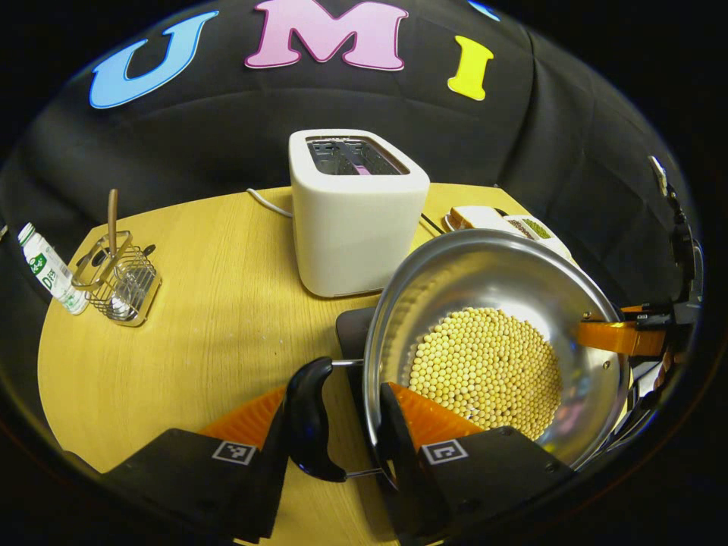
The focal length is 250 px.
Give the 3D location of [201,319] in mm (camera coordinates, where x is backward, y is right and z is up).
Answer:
(-252, -201, -65)

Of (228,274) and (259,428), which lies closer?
(259,428)

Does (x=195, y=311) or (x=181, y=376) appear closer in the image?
(x=181, y=376)

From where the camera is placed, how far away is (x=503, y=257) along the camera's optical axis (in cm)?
20.9

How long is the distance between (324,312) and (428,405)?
19.9 centimetres

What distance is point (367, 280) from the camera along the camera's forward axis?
0.936 feet

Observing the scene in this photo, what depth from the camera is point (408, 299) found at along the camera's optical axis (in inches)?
6.96

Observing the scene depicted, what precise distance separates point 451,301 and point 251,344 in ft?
0.711

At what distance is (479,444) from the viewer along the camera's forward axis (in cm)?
5.8

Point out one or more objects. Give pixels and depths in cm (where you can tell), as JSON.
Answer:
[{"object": "white toaster", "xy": [355, 212], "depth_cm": 20.5}, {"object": "bottle", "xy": [49, 268]}, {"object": "wire rack", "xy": [118, 282]}, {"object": "steel pot", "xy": [461, 273], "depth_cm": 21.0}, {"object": "black loop handle", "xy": [308, 421], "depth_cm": 9.5}, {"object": "bench", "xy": [211, 318], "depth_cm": 25.5}]

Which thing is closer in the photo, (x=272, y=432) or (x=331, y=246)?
(x=272, y=432)

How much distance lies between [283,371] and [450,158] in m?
0.765

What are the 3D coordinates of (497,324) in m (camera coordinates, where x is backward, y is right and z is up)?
(-0.215, 0.134, -0.057)

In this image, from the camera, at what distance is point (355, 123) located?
0.500m

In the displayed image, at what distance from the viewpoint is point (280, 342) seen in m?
0.251

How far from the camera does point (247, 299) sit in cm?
28.3

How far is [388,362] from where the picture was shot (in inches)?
6.30

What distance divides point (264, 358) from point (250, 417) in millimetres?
164
